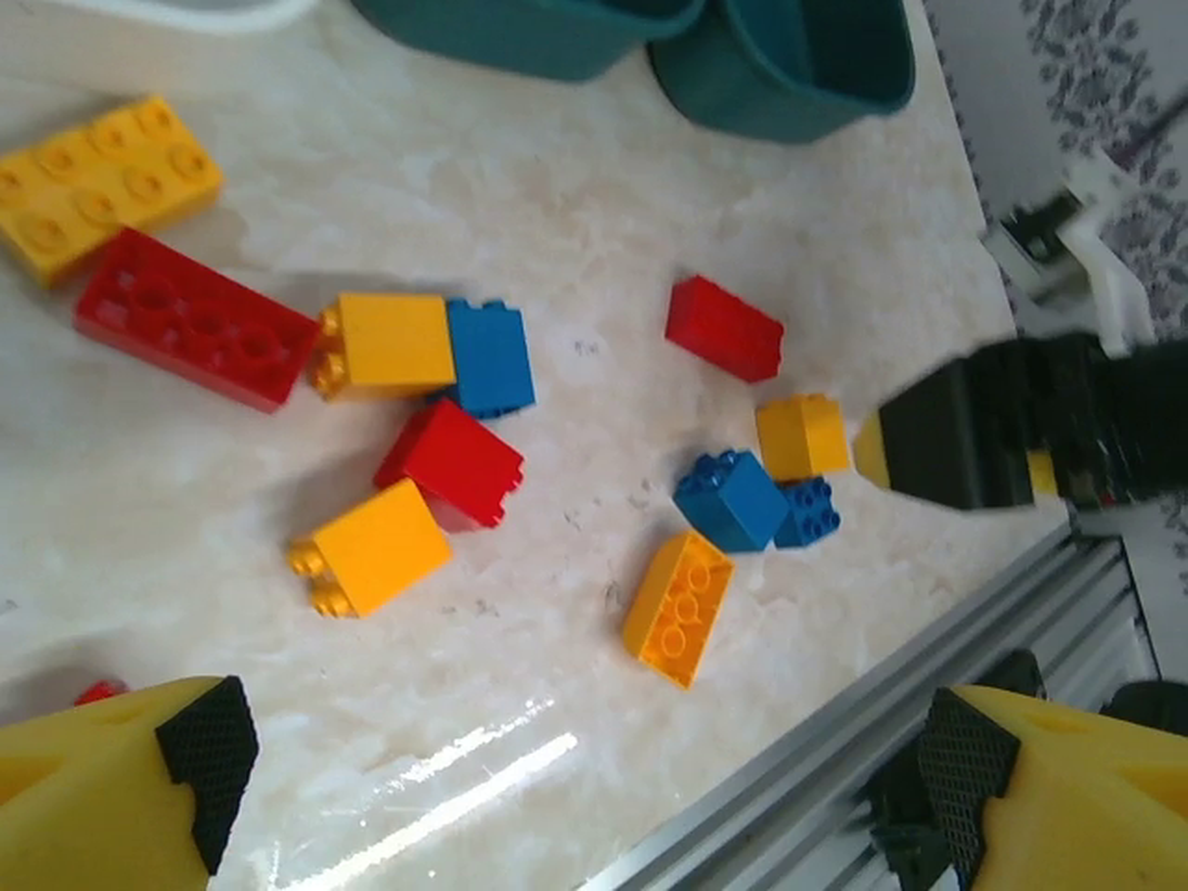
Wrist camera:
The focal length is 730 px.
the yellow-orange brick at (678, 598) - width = 3.8 cm
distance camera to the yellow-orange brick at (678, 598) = 32.2 cm
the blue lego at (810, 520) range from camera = 37.6 cm
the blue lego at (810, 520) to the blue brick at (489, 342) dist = 19.9 cm
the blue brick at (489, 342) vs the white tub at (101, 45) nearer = the white tub
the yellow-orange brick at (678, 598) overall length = 6.2 cm
